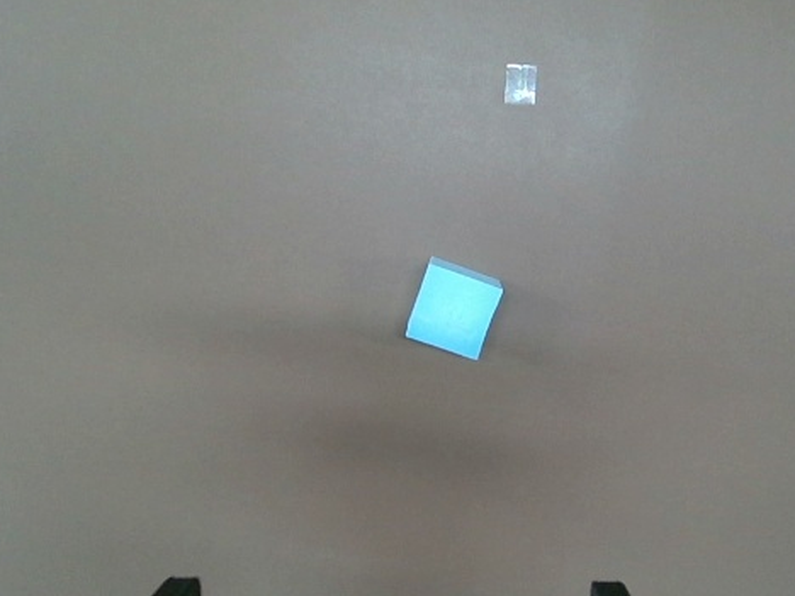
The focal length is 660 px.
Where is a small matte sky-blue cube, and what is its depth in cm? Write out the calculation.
Location: (459, 296)
Edges: (440, 347), (468, 270)
Span in the image = sqrt((468 - 440)**2 + (347 - 270)**2) = 82 px
Physical span ~ 6.5 cm
Distance from the camera = focal length * physical span / span in the image = 660 * 6.5 / 82 = 52.3 cm
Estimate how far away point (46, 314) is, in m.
0.57
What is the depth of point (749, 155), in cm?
53.2
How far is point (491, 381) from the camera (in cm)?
58.4
